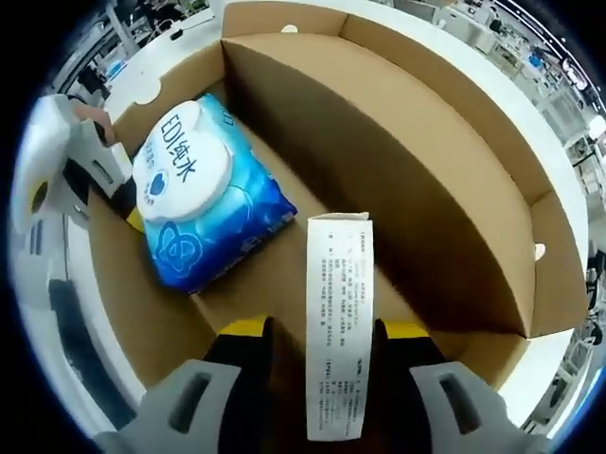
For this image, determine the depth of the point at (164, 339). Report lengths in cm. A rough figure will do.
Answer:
approx. 8 cm
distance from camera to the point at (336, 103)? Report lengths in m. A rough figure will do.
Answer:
approx. 0.07 m
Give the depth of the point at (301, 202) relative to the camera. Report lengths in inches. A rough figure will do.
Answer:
approx. 6 in
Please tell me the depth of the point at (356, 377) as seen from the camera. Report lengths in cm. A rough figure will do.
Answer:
approx. 7 cm
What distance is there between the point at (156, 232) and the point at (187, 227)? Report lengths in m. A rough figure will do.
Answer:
approx. 0.03 m
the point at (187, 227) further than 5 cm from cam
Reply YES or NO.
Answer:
YES
